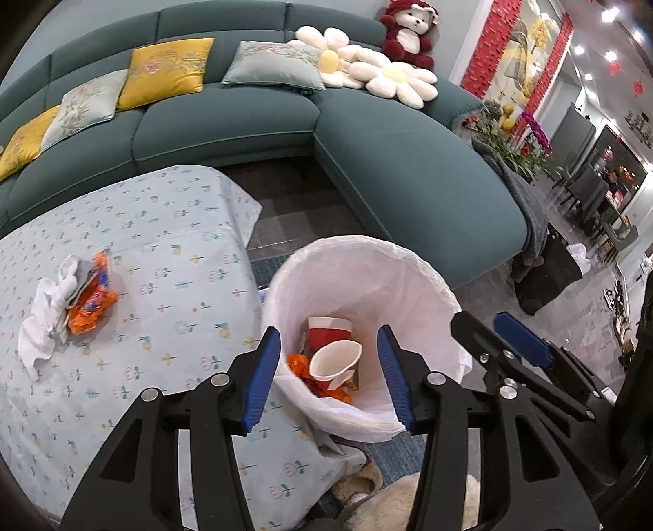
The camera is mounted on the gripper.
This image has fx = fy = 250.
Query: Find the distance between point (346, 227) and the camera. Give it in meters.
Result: 1.028 meters, roughly.
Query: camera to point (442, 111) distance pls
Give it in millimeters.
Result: About 1079 millimeters.
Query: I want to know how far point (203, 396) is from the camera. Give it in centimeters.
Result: 6.6 centimeters or so.
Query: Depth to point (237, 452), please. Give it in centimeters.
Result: It's about 17.8 centimeters away.
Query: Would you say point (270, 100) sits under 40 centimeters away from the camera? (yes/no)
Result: No
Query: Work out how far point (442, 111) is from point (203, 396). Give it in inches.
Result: Roughly 59.0 inches in a straight line.
